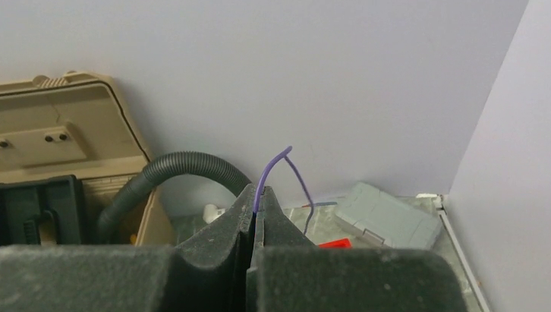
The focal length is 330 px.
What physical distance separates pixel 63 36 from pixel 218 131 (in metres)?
0.295

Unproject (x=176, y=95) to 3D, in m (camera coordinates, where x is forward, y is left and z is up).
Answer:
(0.579, 0.176, 0.108)

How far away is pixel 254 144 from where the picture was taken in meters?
0.666

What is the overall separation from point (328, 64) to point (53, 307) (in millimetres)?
544

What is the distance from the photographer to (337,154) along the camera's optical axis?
2.261ft

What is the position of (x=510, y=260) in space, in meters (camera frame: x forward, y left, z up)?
(0.561, -0.398, -0.177)

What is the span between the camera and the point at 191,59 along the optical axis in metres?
0.528

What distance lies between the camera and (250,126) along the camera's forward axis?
632 mm

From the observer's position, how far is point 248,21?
1.592ft

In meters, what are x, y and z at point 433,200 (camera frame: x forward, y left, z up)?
(0.778, -0.371, -0.103)

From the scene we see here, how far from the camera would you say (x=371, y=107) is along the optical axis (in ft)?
1.969

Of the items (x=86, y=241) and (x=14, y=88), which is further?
(x=86, y=241)

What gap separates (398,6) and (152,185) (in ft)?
1.697

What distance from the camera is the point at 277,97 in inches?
23.00

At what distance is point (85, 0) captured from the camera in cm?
45.8

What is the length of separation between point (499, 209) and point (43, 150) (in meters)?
0.859

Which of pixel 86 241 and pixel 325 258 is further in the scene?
pixel 86 241

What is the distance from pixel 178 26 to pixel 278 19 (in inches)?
5.91

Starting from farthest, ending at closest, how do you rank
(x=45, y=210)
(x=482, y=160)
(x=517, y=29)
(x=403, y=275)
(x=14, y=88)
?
(x=45, y=210) > (x=482, y=160) > (x=14, y=88) > (x=517, y=29) > (x=403, y=275)

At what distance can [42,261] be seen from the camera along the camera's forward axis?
0.032m

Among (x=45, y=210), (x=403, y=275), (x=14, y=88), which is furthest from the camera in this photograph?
(x=45, y=210)

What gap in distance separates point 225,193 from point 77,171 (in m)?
0.318

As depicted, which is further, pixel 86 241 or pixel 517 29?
pixel 86 241
